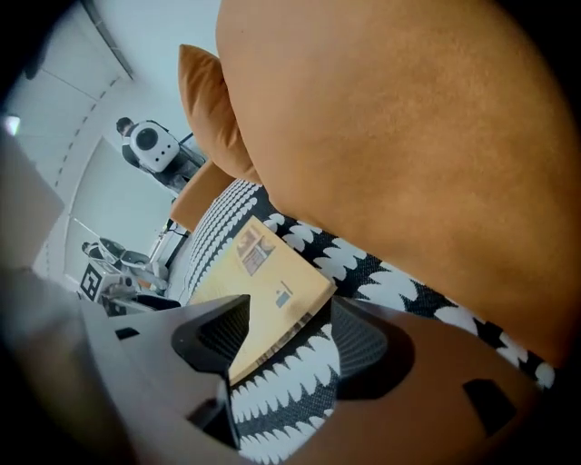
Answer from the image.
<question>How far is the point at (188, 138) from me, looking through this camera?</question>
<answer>About 1.45 metres.</answer>
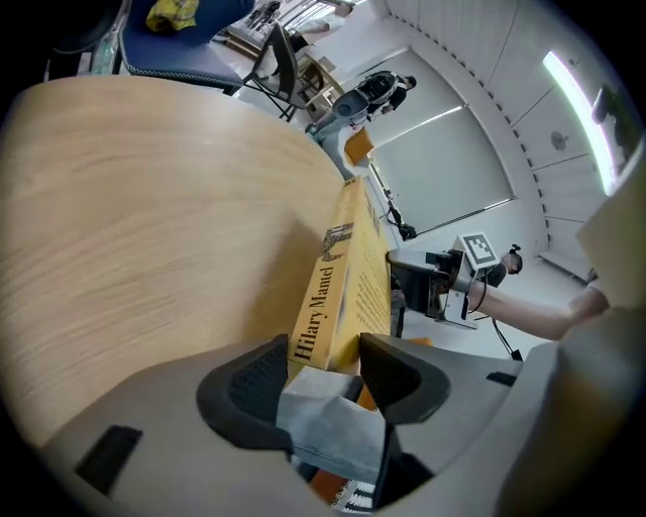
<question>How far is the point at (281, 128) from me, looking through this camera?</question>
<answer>About 0.31 metres.</answer>
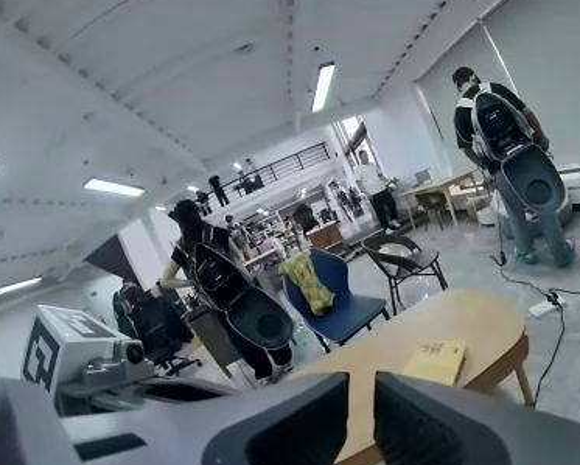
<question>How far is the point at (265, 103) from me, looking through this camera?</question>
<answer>About 3.60 metres.</answer>
